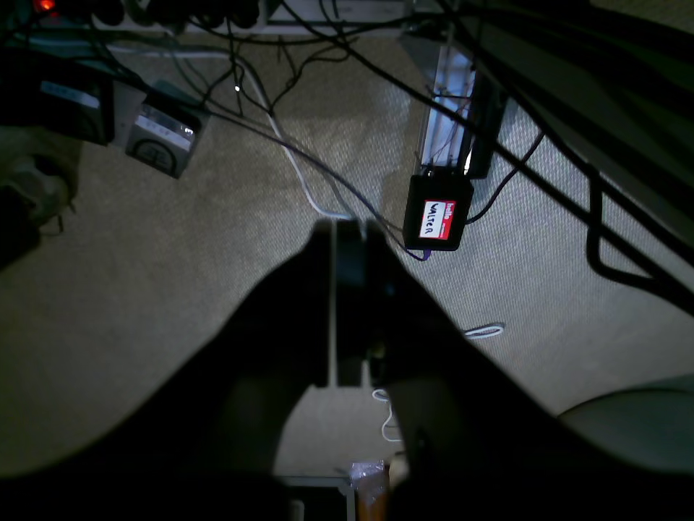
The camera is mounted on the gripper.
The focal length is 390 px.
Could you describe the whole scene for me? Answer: This is a dim view looking down at a greyish-beige, fabric-like surface, with dark gripper jaws reaching in from the bottom. Many dark cables and a pale one run across the top and right, among small black boxes and other equipment. One small black box has a red and white sticker with "WALTER" handwritten on it.
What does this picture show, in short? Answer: It shows a dark gripper above a dimly lit, fabric-like surface cluttered with tangled cables and small electronic-looking boxes.
From the viewpoint of this shot, is the name label at (438,218) under 1400 millimeters away? Answer: Yes.
Estimate how far from the lens the spot at (343,134) is. Use millimeters. Answer in a sentence. Answer: In camera coordinates, the spot at (343,134) has a depth of 618 millimeters.
